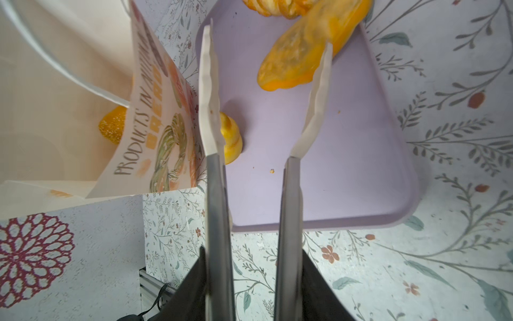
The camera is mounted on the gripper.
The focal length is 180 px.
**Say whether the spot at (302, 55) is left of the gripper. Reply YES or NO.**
NO

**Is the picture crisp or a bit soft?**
The picture is a bit soft, with fine details slightly blurred.

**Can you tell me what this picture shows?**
A two-fingered gripper is held over a pale purple tray with yellow-orange objects on it, beside an open printed container on a cloth with a leafy pattern.

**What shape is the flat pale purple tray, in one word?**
Rectangular

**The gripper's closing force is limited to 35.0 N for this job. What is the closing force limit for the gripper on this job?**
The gripper's closing force is limited to 35.0 N.

